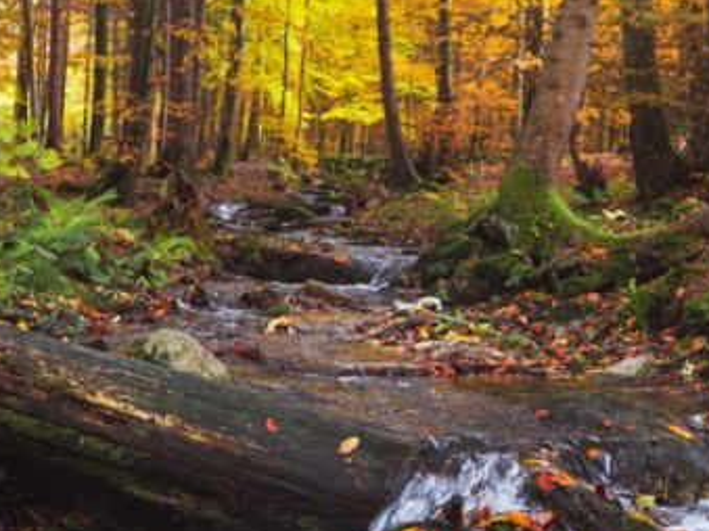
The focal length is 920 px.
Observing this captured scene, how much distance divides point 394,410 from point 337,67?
28812 millimetres

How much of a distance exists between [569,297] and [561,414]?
13.8 feet

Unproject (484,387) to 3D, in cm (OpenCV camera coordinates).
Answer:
(102, 98, 727)

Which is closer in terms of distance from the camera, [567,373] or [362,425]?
[362,425]

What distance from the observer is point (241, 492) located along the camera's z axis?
479cm

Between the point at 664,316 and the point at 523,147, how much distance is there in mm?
3523

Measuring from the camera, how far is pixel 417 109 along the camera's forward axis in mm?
29746

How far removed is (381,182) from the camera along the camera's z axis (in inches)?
1010

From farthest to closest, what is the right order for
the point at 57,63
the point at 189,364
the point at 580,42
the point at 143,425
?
the point at 57,63 > the point at 580,42 > the point at 189,364 > the point at 143,425

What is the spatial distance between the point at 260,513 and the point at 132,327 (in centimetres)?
448

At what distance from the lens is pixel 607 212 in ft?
46.5

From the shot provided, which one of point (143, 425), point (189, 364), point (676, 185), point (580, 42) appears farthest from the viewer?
point (676, 185)

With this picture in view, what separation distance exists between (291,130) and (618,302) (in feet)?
87.8

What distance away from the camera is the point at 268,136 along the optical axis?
45696 millimetres

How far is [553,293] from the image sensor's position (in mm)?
10439

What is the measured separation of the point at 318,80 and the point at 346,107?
7.74 feet

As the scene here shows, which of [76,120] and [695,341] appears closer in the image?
[695,341]

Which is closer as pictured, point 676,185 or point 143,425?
point 143,425

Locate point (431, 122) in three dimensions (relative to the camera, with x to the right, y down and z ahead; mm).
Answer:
(1898, -3541, 23105)

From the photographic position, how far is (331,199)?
24.1m

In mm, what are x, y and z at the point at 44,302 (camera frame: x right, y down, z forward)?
(-2954, 351, 8601)

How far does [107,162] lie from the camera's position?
16149 millimetres

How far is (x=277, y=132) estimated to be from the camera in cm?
3550
